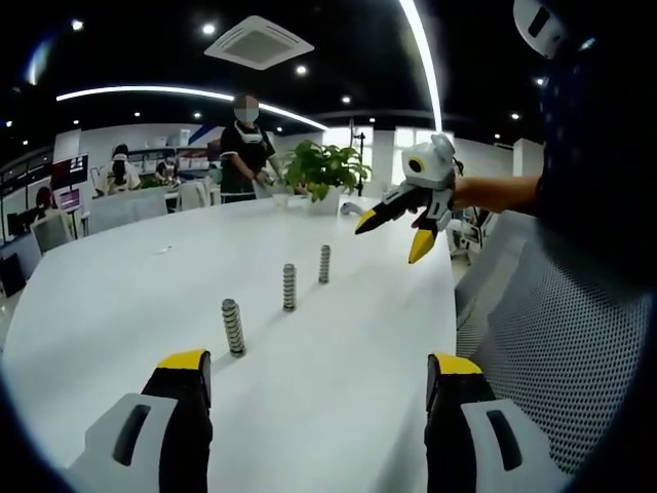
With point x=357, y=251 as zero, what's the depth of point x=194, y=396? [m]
-0.428 m.
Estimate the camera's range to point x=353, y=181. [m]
0.877 m.
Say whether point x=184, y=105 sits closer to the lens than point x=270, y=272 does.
No.
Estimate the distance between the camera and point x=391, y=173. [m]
4.734 m.
